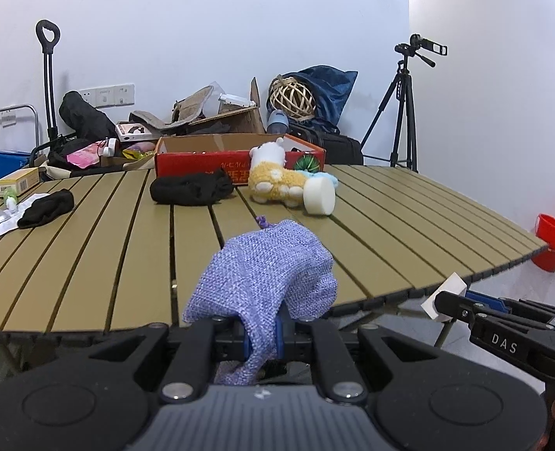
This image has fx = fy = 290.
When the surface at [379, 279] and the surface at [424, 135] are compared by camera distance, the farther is the surface at [424, 135].
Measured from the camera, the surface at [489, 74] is 110 cm away.
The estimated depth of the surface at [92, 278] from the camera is 25 cm.
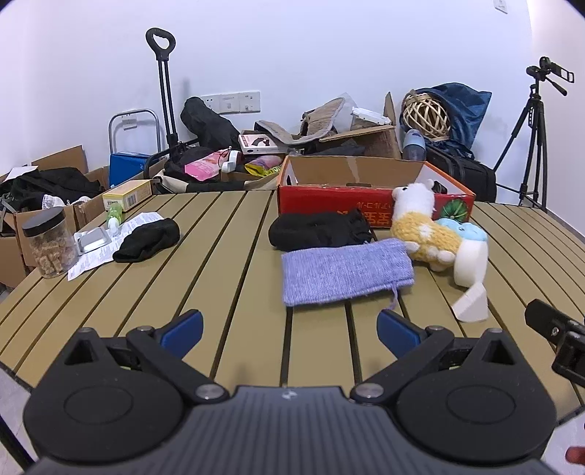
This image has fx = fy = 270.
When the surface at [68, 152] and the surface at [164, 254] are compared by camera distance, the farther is the surface at [68, 152].
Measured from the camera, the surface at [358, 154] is 62 cm away.
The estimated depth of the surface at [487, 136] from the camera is 98 cm.
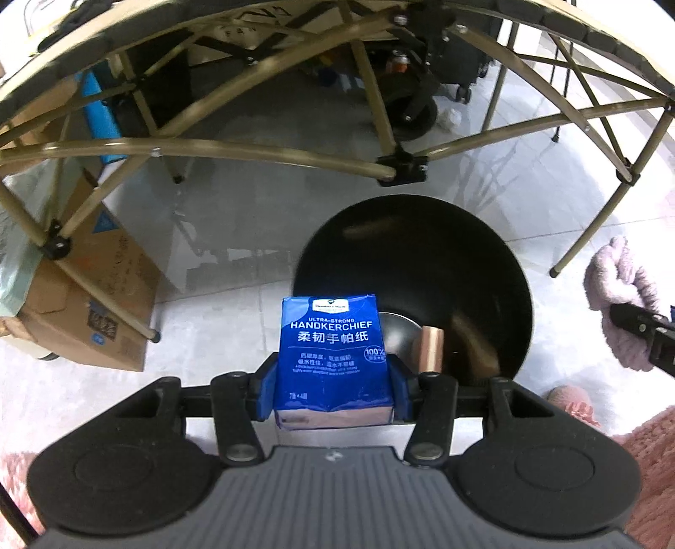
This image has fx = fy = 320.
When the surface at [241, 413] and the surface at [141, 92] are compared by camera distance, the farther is the surface at [141, 92].
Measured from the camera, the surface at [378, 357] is 14 cm away.
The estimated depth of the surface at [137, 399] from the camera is 8 cm.
